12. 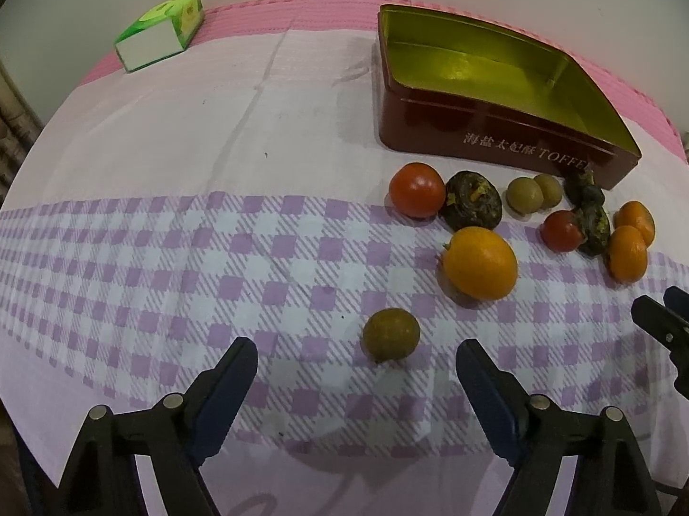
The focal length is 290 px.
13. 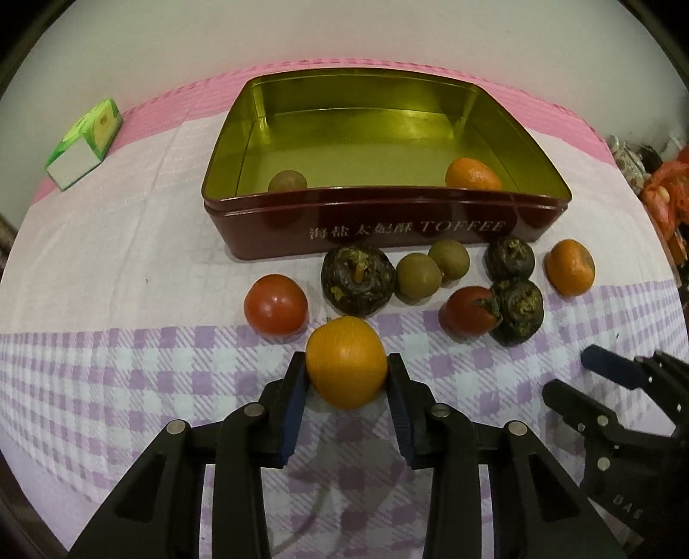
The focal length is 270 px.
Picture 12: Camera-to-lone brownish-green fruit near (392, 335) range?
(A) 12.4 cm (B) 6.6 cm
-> (A) 12.4 cm
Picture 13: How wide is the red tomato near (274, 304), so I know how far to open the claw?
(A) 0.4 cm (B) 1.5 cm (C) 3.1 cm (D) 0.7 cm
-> (C) 3.1 cm
